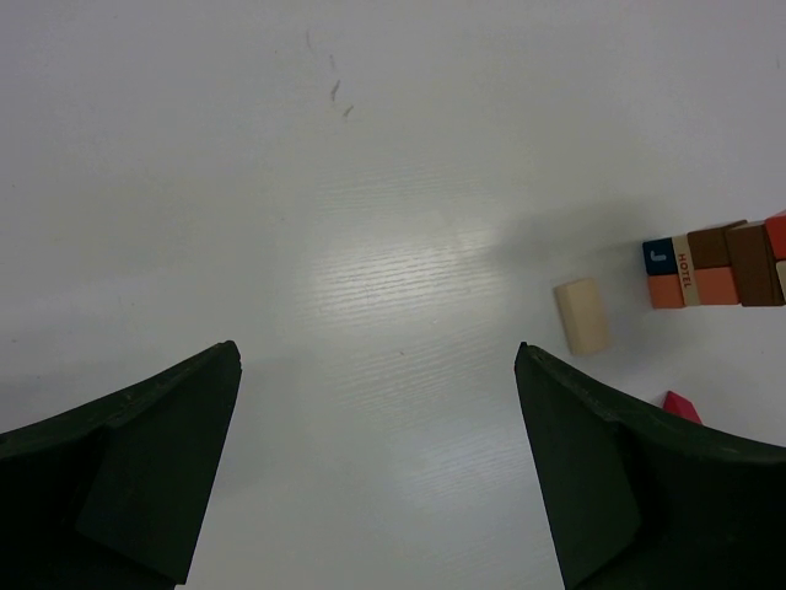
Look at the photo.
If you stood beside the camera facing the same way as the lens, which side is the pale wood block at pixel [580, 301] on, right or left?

right

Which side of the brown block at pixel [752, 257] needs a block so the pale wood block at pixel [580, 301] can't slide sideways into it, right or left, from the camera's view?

left

